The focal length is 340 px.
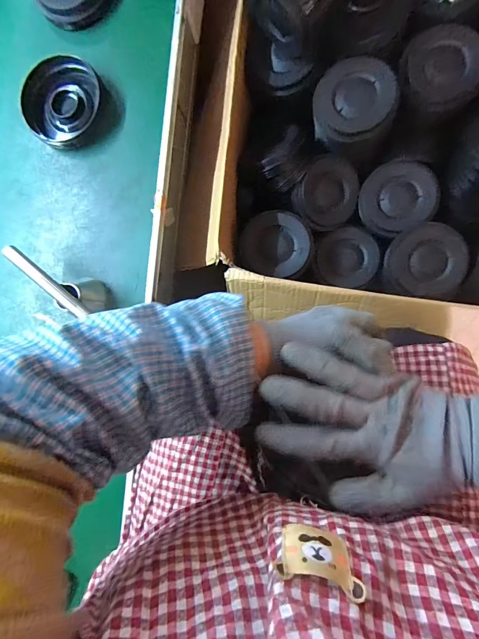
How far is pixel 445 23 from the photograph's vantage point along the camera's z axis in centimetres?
48.8

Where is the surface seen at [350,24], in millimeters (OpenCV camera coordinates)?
(161, -427, 486)

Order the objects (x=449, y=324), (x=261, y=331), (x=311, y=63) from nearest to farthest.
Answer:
(x=261, y=331)
(x=449, y=324)
(x=311, y=63)

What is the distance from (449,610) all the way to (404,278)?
1.510ft

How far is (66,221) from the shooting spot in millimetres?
502

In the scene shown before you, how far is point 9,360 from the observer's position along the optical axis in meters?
0.18

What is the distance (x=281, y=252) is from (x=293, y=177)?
0.411 ft

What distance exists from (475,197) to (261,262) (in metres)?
0.35

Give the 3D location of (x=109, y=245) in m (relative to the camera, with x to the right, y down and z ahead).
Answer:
(-0.194, -0.110, 0.501)

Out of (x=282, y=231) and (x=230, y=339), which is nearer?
(x=230, y=339)

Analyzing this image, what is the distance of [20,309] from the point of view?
1.663ft

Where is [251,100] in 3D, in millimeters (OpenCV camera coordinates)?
(20, -355, 546)

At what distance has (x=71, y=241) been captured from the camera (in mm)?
501

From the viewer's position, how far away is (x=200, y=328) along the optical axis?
0.24 meters

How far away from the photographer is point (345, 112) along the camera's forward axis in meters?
0.51

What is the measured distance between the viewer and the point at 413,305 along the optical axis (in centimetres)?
46.6

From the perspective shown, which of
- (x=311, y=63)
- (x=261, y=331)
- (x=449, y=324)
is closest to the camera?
(x=261, y=331)

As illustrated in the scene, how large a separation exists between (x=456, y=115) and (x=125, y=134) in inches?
19.57

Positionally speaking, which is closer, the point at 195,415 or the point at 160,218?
the point at 195,415

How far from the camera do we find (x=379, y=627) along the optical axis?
0.533ft

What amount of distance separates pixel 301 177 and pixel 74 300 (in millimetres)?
401

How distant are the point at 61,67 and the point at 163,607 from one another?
616 millimetres

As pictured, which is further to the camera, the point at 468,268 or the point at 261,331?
the point at 468,268
